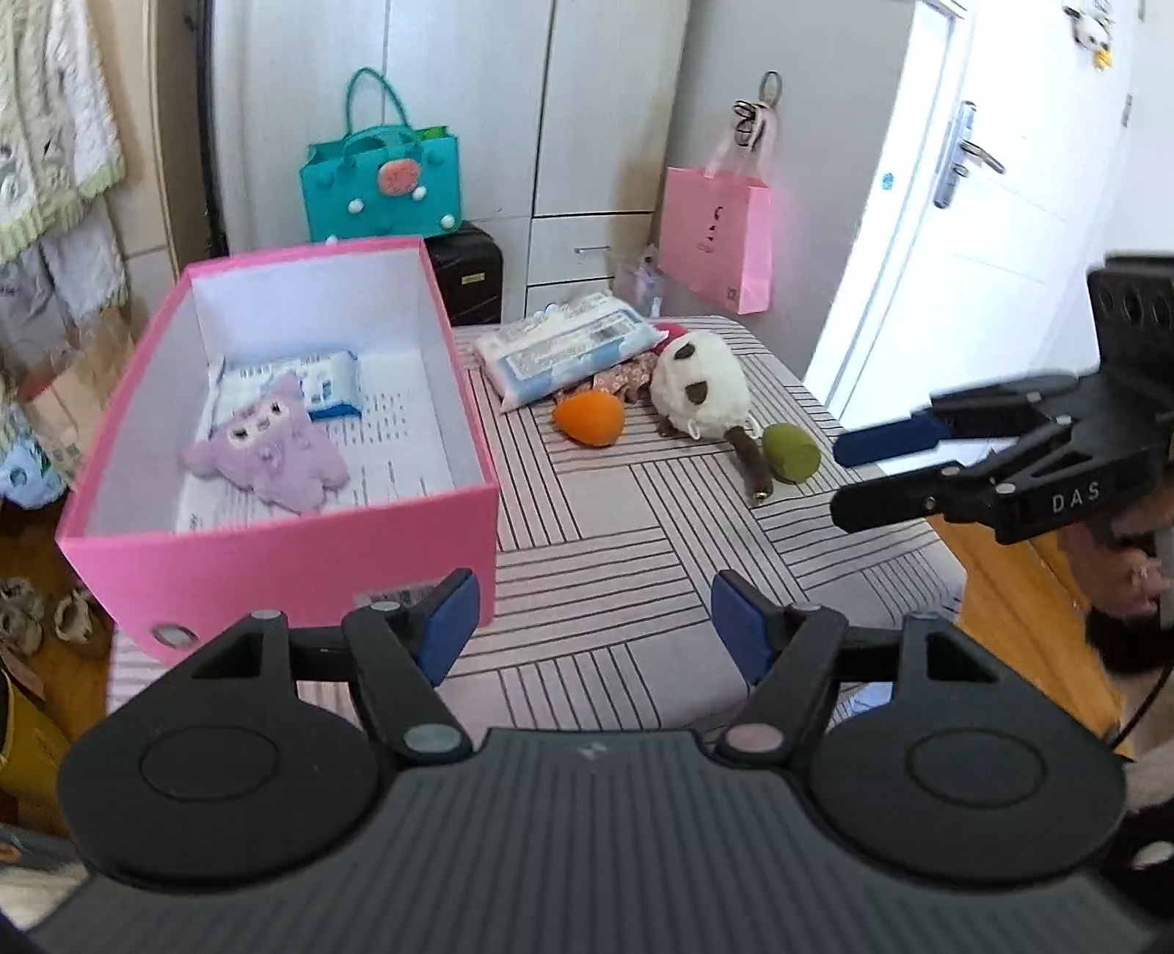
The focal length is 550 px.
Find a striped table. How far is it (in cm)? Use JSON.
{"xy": [624, 529], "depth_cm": 35.4}
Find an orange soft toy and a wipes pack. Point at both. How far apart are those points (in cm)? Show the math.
Orange soft toy: pixel (589, 419), depth ≈ 39.3 cm
Wipes pack: pixel (569, 349), depth ≈ 43.4 cm
Difference across the image ≈ 6.1 cm
Depth difference = 43.4 − 39.3 = 4.1 cm
Distance = √(difference across the image² + depth difference²) = √(6.1² + 4.1²) = 7.3 cm
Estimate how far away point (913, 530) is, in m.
0.386
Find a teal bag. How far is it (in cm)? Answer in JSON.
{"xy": [382, 184], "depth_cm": 83.2}
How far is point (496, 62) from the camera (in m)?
0.925
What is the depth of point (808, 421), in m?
0.480
